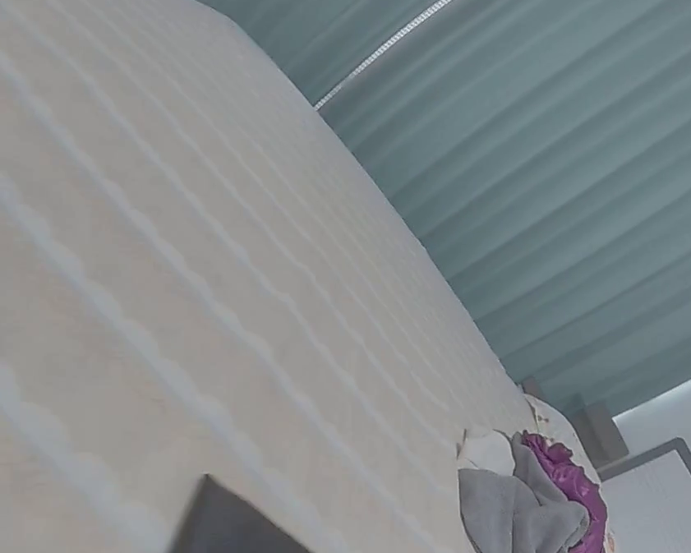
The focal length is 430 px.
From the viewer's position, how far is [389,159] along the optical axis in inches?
61.82

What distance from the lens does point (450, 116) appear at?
1.50 m

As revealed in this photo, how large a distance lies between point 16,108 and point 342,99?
1409mm

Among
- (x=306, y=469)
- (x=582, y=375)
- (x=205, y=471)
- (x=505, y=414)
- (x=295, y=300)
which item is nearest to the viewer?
(x=205, y=471)

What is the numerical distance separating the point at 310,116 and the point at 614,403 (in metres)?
1.68

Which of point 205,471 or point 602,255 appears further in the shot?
point 602,255

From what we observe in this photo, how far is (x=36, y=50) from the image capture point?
293 mm

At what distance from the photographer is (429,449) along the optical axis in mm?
431

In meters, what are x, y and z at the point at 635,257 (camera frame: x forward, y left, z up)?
(1.499, -1.080, 0.125)

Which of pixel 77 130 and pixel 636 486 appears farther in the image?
pixel 636 486

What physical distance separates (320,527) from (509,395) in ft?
3.40

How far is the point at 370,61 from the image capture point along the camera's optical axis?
4.862ft

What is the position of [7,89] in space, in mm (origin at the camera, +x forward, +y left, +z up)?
(236, 217, 143)

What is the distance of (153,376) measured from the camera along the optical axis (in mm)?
195

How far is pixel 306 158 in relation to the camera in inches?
29.75

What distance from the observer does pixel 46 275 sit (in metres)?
0.18

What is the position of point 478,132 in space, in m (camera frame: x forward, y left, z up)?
(1.495, -0.458, 0.505)

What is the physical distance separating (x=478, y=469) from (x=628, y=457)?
136.7 cm

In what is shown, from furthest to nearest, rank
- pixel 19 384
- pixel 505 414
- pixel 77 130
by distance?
pixel 505 414 > pixel 77 130 > pixel 19 384

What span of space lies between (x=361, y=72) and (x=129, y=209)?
4.639 feet

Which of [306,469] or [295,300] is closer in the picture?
[306,469]

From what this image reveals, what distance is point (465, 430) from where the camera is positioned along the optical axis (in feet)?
1.87

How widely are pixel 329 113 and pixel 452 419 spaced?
1273 millimetres
